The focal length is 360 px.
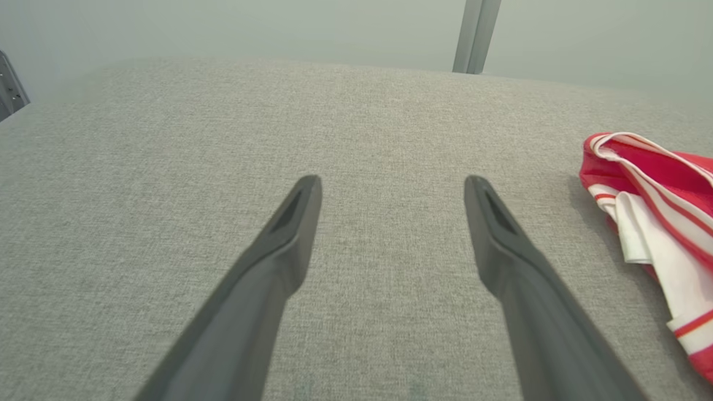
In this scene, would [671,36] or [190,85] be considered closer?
[190,85]

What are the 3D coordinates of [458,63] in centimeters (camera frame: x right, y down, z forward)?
(22.1, -29.5, 72.2)

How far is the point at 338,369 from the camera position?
0.553ft

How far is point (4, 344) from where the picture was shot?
0.174 meters

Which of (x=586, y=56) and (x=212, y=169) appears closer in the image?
(x=212, y=169)

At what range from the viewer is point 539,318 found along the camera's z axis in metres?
0.063

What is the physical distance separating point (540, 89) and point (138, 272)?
0.425m

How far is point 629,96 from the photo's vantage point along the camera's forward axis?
0.401 meters

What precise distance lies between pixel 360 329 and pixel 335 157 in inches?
5.23

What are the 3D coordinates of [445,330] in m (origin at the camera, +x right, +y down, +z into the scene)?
(0.045, 0.064, 0.180)

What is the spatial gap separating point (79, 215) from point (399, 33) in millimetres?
633

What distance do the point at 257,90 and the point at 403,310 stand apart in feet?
0.883

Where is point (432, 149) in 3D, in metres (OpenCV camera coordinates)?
(0.062, -0.042, 0.281)

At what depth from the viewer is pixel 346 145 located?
0.282 m

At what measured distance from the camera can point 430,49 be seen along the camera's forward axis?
0.707 meters

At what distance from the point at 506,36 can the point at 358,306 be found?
710 millimetres

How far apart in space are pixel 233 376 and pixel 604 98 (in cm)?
47.2

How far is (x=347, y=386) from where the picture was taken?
164 millimetres

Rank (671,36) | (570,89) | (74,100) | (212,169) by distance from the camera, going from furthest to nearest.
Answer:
(671,36) > (570,89) > (74,100) > (212,169)

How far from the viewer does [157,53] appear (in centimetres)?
75.0

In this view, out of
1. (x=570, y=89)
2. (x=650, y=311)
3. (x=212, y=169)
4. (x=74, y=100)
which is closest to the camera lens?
(x=650, y=311)

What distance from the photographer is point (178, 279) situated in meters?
0.197

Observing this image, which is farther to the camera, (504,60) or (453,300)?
(504,60)
